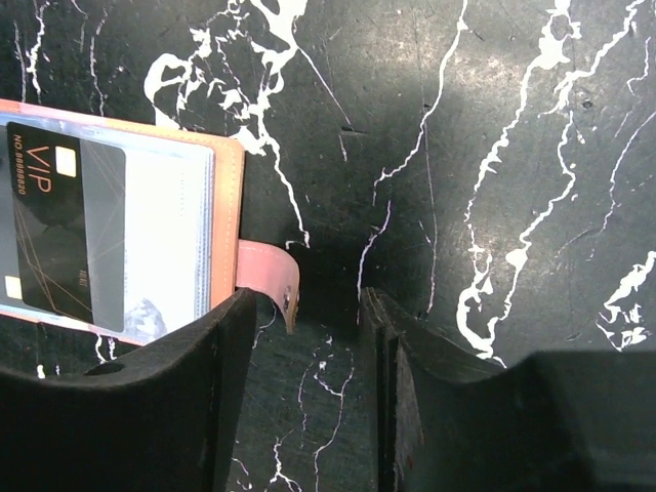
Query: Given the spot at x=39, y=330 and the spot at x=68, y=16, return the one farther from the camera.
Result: the spot at x=39, y=330
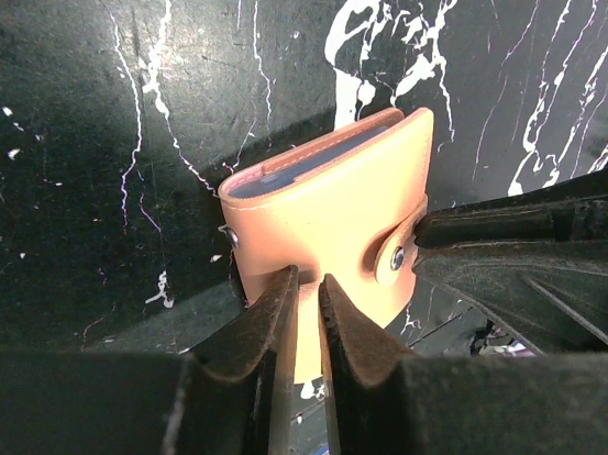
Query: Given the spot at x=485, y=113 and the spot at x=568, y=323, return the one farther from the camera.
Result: the spot at x=485, y=113
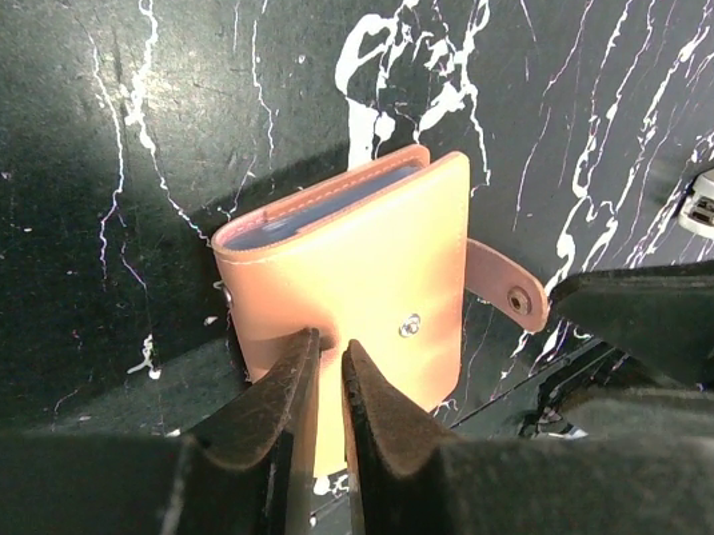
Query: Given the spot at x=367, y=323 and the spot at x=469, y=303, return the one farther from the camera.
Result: the spot at x=469, y=303
